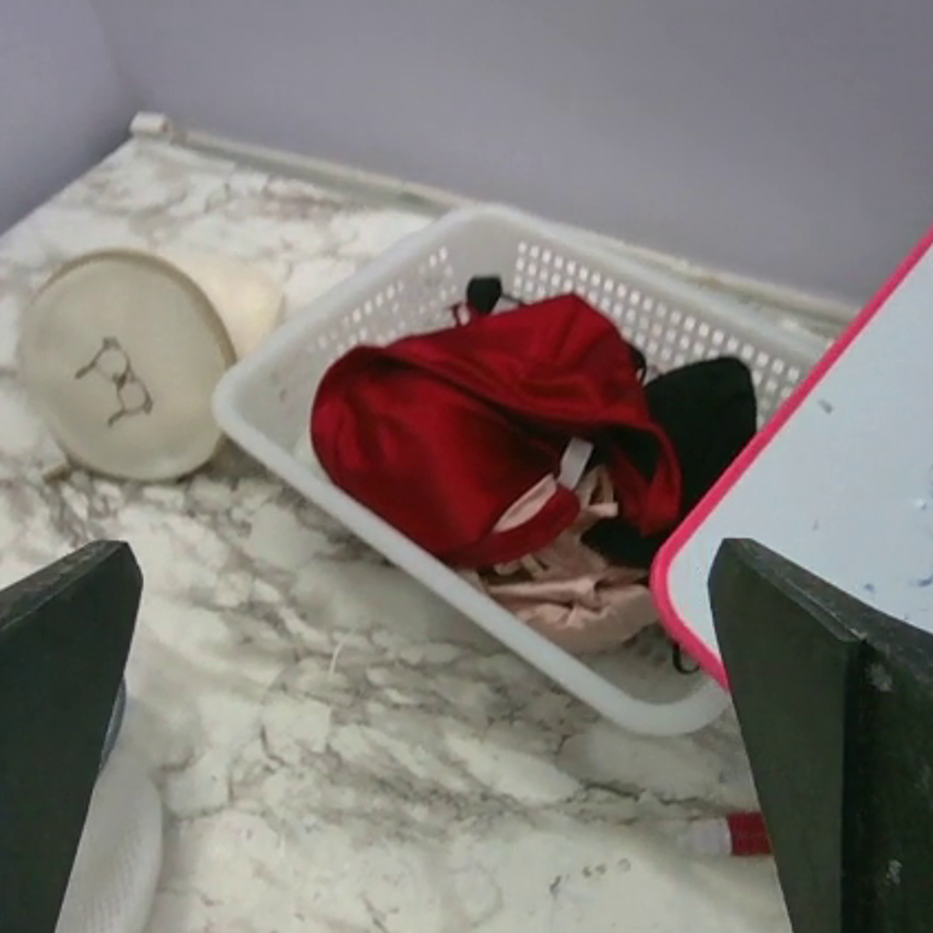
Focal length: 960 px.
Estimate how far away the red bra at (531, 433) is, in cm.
51.3
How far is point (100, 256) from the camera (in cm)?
63.4
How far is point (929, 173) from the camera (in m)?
0.64
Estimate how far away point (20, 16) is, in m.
0.88
